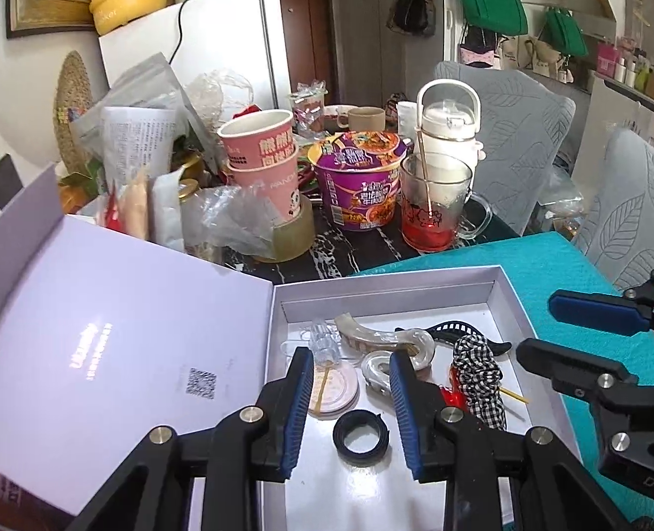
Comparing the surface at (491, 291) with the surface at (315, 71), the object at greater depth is the surface at (315, 71).
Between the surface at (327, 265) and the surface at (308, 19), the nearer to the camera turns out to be the surface at (327, 265).
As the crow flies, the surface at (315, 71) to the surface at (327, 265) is 363.9 cm.
